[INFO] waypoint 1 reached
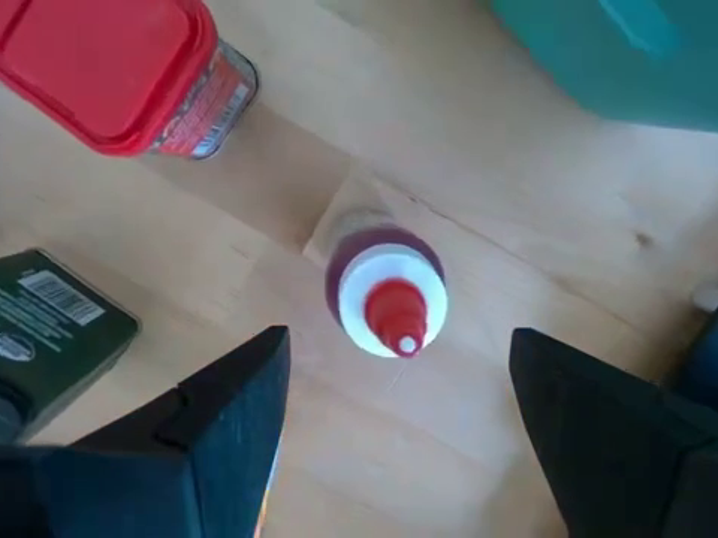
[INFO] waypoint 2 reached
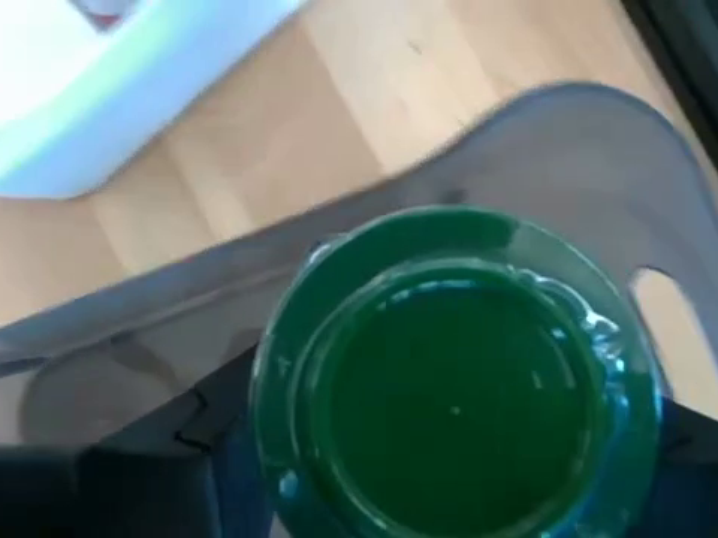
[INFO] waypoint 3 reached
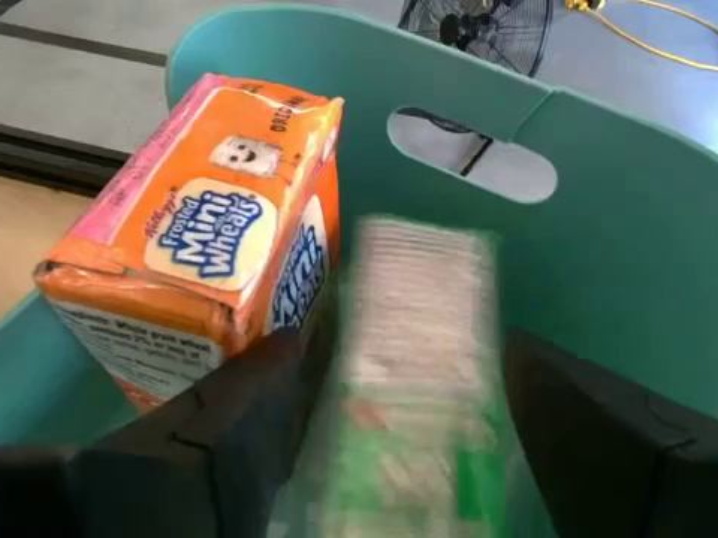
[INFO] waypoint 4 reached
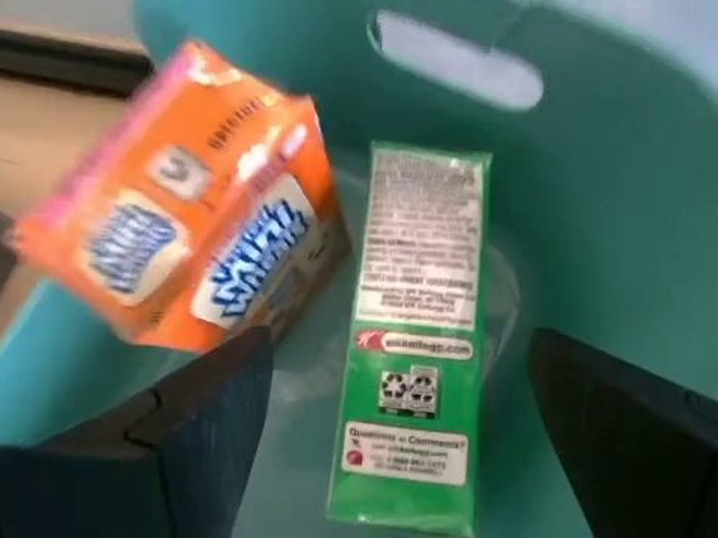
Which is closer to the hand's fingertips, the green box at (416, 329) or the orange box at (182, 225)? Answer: The green box
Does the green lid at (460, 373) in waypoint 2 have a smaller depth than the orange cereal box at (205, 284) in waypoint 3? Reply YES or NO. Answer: YES
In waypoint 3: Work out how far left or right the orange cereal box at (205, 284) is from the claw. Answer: 4 centimeters to the left
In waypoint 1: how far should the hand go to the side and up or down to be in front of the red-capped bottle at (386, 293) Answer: 0 centimeters to the left, 1 centimeter up
